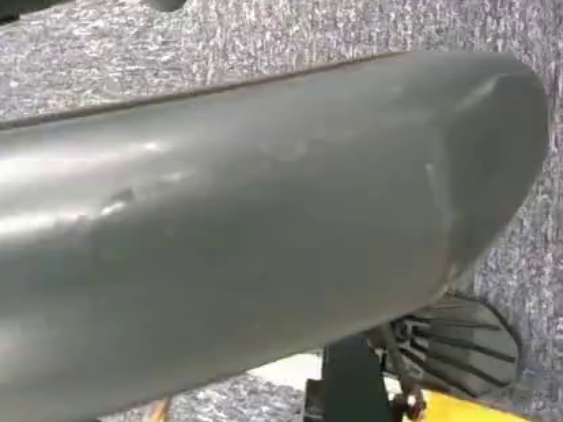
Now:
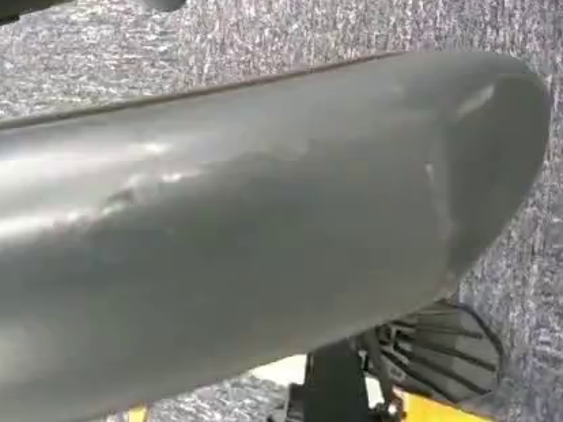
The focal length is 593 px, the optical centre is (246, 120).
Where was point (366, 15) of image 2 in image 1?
[366, 13]
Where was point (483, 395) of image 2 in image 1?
[503, 388]
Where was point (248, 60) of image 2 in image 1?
[250, 64]
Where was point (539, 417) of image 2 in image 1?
[562, 408]
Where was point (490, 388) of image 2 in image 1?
[510, 381]
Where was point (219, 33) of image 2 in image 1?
[221, 39]
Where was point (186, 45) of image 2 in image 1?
[189, 53]
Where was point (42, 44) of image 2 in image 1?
[46, 60]
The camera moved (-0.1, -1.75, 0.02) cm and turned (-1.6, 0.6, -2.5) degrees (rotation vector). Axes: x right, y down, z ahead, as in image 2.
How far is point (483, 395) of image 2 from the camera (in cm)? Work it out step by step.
Match in image 1: (503, 388)
Lens distortion: small
With the camera's turn undone = (503, 388) rotated by (1.6, -0.6, 2.5) degrees = (481, 378)
Shift in y = 378 − 395 = -17 px
Pixels from centre = 378 − 120 = 258 px
Depth = (focal length × move down − pixels from centre × move ahead) ÷ shift = (593 × (-1.75) − 258 × 0.02) ÷ (-17) = (-1037.75 − 5.16) ÷ (-17) = -1042.91 ÷ (-17) = 61.3 cm
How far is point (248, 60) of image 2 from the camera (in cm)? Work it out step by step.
Match in image 1: (250, 64)
Lens distortion: small
With the camera's turn undone = (250, 64) rotated by (1.6, -0.6, 2.5) degrees = (247, 47)
Shift in y = 47 − 60 = -13 px
Pixels from centre = 47 − 120 = -73 px
Depth = (focal length × move down − pixels from centre × move ahead) ÷ shift = (593 × (-1.75) − (-73) × 0.02) ÷ (-13) = (-1037.75 − (-1.46)) ÷ (-13) = -1036.29 ÷ (-13) = 79.7 cm
